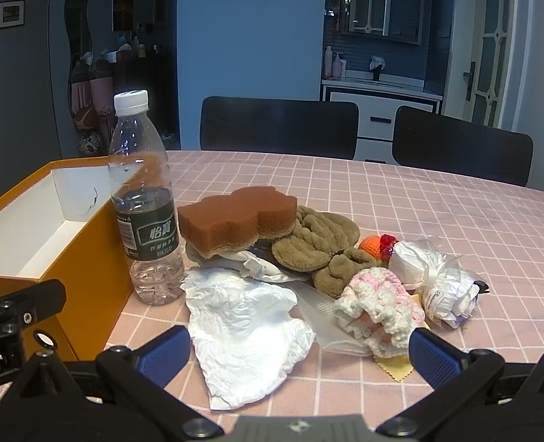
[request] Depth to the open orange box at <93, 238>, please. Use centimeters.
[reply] 29.5 cm
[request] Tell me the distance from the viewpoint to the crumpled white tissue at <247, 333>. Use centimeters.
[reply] 30.5 cm
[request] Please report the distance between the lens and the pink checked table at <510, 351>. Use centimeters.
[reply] 28.1 cm
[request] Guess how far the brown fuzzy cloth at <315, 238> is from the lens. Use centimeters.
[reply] 36.4 cm
